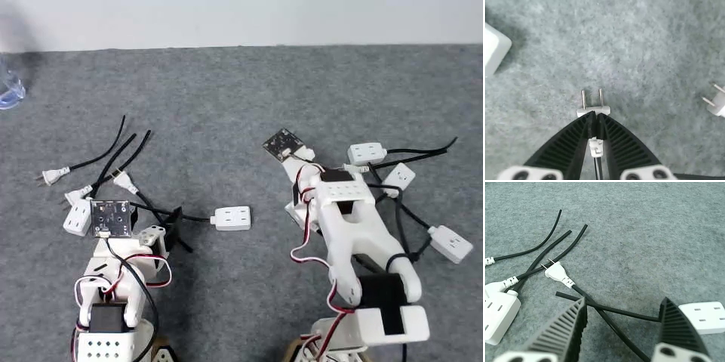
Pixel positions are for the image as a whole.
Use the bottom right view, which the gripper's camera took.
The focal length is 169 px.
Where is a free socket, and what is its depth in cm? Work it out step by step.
Pixel: (703, 317)
Edges: (701, 302), (703, 334)
Size in the image = √((703 - 701)² + (334 - 302)²) = 32 px
Physical size ≈ 3.2 cm
Distance from the camera = focal length · physical size / size in the image = 169 · 3.2 / 32 = 16.9 cm
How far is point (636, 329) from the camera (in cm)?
18.2
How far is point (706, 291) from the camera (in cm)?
21.4
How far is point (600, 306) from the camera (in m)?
0.175
